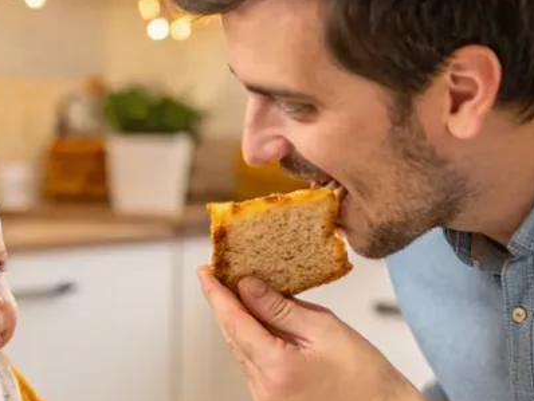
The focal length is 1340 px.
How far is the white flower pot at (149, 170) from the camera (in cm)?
328.9
